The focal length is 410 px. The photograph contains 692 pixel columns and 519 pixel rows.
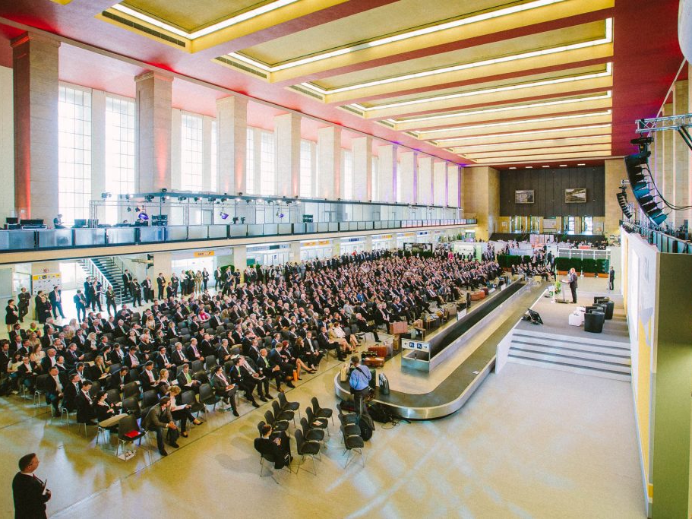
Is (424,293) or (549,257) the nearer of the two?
(424,293)

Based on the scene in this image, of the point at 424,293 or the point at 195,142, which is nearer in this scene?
the point at 424,293

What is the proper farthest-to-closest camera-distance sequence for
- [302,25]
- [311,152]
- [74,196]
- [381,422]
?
1. [311,152]
2. [74,196]
3. [302,25]
4. [381,422]

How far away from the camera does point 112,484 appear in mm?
5739

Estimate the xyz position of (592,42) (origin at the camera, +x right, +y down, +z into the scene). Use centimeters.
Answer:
(873, -765, 1434)

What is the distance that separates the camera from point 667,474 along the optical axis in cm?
498

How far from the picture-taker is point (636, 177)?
29.0ft

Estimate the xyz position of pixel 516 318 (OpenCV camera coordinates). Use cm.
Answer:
(607, 210, 1450)

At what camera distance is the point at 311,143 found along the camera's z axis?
32079 mm

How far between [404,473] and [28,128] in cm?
1531

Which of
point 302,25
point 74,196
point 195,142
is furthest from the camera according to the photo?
point 195,142

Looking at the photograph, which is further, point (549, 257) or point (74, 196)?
point (549, 257)

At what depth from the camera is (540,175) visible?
47.3 meters

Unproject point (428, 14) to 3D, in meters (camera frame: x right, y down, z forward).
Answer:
(2.62, -7.78, 13.10)

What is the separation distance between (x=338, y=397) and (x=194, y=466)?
127 inches

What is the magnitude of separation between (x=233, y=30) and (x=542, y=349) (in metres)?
14.0

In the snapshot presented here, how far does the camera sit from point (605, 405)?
849 cm

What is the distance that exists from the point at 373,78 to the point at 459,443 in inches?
678

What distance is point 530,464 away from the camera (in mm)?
6286

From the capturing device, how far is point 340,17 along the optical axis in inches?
475

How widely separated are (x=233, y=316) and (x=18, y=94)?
10.2 meters

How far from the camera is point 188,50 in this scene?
1529cm

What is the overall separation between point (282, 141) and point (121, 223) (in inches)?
431
